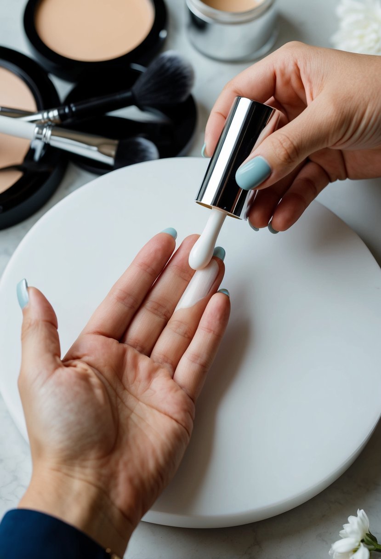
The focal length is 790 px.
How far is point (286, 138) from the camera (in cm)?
39.3
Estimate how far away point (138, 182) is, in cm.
47.6
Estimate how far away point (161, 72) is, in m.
0.489
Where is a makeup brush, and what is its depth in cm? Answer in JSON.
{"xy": [140, 94], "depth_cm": 49.5}
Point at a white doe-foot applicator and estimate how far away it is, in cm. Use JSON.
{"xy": [224, 173], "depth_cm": 40.3}
